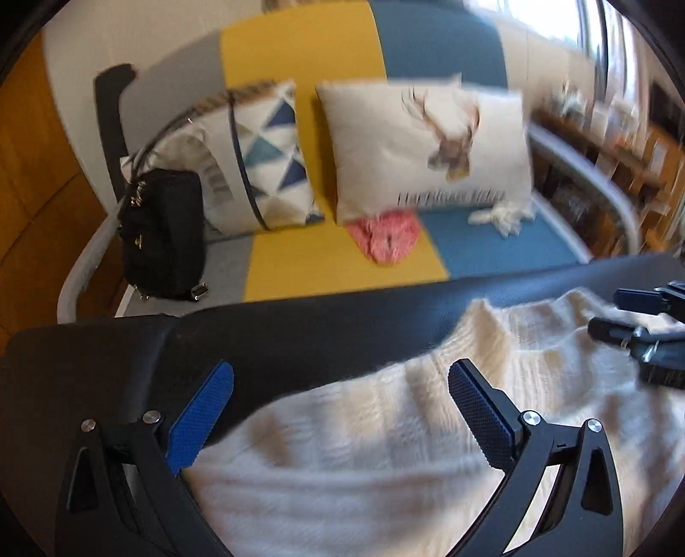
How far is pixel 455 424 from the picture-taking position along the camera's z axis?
0.340 feet

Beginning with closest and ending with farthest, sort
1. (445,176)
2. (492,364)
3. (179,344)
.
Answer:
(492,364) < (179,344) < (445,176)

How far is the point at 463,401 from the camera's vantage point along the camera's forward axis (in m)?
0.09

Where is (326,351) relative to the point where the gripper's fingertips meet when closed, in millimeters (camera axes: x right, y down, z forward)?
(-7, 8, 37)

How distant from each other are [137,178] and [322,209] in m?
0.46

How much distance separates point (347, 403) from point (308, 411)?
0.02 meters

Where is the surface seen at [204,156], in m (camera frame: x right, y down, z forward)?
(-0.278, -0.266, 0.449)

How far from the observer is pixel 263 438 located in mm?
113

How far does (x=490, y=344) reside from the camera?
0.417ft

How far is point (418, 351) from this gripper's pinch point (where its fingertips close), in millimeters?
59

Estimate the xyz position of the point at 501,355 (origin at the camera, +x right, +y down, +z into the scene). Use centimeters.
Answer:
(9.0, 3.9, 12.2)

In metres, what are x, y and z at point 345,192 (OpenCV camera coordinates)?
(0.015, -0.197, 0.537)

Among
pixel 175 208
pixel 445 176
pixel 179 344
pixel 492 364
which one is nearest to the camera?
pixel 492 364

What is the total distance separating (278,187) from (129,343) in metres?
0.41

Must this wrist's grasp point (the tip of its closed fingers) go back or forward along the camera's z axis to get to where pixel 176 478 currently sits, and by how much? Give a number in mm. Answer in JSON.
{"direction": "back", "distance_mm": 89}

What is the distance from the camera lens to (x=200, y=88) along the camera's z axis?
17.59 inches

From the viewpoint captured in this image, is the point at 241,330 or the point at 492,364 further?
the point at 241,330

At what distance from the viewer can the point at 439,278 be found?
445mm

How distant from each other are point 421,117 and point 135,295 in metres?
0.77

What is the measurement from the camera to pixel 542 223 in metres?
0.51

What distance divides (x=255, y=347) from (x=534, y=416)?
0.553ft

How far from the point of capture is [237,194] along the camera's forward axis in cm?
49.6

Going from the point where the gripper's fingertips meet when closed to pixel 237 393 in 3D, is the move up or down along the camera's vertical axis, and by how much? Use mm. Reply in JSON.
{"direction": "down", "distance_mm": 37}

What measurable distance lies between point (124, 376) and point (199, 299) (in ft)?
1.07

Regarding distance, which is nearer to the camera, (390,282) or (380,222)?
(390,282)

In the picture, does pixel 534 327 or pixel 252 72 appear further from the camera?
pixel 252 72

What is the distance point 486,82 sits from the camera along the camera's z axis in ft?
1.51
